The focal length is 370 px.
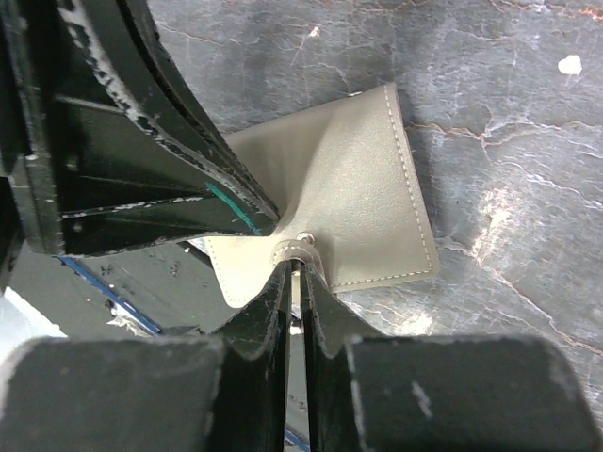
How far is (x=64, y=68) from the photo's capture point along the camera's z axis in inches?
3.37

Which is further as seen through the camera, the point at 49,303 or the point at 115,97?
the point at 49,303

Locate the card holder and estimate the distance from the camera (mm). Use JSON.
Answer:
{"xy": [367, 188], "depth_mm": 149}

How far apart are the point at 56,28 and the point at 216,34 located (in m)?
0.11

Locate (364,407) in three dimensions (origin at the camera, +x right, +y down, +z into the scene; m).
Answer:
(0.005, 0.015, 0.031)

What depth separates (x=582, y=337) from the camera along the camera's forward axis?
14.5 cm

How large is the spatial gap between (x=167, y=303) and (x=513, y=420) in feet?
0.71

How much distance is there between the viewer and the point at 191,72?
0.612 ft

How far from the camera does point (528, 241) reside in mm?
145

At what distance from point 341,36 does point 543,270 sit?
127 mm

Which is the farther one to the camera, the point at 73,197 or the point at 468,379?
the point at 73,197

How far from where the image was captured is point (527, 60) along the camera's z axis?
0.440ft

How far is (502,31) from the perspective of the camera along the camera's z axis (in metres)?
0.14

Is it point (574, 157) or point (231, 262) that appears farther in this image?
point (231, 262)

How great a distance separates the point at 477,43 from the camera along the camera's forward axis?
5.48 inches

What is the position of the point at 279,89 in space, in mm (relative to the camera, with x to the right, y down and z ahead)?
(-10, -64, 171)

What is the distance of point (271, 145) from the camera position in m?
0.16

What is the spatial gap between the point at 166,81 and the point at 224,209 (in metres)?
0.05
